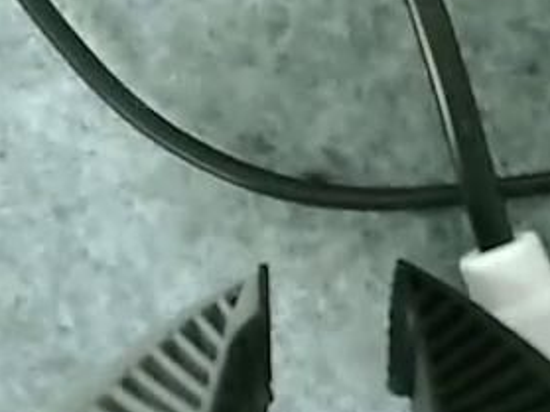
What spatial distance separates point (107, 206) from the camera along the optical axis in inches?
5.47

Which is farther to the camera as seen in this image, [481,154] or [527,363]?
[481,154]

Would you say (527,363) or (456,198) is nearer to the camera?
(527,363)

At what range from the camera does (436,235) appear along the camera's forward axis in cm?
12.8

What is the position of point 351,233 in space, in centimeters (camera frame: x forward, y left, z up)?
(13.1, -1.1, -0.4)

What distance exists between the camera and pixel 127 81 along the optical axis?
13.5cm

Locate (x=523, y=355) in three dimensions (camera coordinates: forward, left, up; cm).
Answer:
(10.2, -2.9, -1.7)

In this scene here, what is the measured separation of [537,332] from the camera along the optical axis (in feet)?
0.38

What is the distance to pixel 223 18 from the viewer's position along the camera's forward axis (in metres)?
0.13

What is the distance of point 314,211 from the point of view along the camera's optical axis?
0.13 meters

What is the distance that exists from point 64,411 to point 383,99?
0.06 meters

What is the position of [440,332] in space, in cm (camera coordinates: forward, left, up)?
(10.9, -2.0, -1.5)

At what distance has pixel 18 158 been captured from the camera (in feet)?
0.46

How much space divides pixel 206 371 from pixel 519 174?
5.2 cm

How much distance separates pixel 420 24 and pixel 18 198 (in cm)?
6.7

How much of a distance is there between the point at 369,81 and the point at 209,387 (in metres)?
0.05

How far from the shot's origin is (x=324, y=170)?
130 mm

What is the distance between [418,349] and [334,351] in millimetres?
29

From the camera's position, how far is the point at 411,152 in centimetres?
12.7
